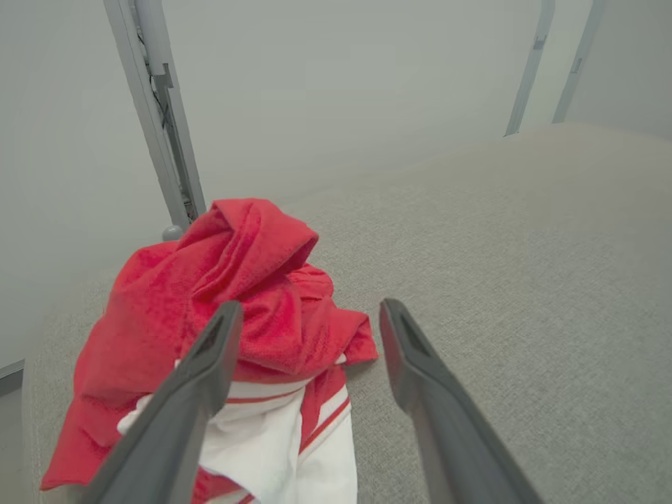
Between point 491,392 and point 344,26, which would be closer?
point 491,392

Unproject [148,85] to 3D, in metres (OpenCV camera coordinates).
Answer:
(-0.285, -0.253, 0.514)

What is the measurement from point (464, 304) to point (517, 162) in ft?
0.970

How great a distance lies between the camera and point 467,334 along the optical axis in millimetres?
239

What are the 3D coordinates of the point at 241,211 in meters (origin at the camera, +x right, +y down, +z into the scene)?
(-0.032, -0.014, 0.115)

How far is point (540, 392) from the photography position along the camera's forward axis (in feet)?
0.668

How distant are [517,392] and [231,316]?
0.617ft

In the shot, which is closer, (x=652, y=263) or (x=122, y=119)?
(x=652, y=263)

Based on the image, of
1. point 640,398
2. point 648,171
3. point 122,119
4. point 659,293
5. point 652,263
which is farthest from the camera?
point 122,119

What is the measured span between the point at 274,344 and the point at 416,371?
46 millimetres

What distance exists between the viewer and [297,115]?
691mm

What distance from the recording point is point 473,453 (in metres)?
0.061

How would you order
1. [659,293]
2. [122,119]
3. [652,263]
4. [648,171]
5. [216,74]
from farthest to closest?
[216,74]
[122,119]
[648,171]
[652,263]
[659,293]

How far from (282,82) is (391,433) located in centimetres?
62.7

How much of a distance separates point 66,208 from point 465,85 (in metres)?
0.906

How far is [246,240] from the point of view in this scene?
10.8 cm

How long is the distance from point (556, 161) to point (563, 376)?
35.3cm

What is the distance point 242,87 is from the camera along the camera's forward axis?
60.5 centimetres

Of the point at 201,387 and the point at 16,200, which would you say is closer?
the point at 201,387

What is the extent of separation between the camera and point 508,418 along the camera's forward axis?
0.629ft

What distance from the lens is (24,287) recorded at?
517 millimetres

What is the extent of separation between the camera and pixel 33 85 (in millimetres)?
429

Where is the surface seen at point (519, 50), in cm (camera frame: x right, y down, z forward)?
(47.0, -51.6, 94.9)
